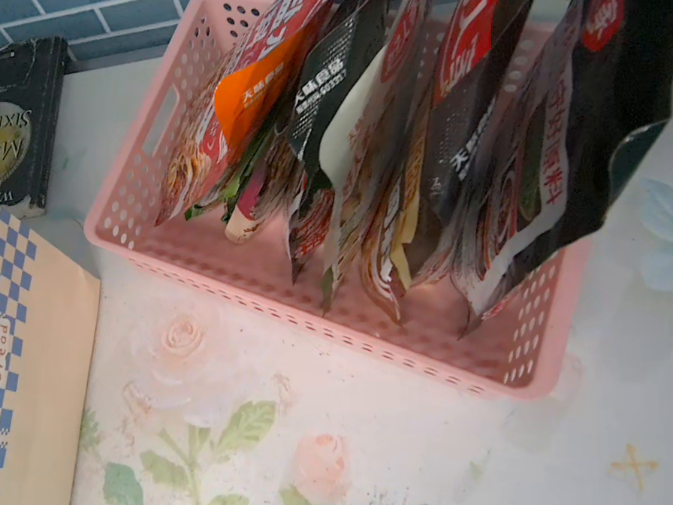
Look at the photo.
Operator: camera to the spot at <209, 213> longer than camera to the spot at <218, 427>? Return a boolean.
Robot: True
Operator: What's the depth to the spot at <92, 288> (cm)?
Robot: 43.2
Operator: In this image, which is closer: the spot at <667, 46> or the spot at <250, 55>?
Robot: spot at <667, 46>
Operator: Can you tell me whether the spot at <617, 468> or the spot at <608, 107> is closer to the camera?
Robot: spot at <608, 107>
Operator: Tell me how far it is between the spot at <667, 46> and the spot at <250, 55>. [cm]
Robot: 15.1
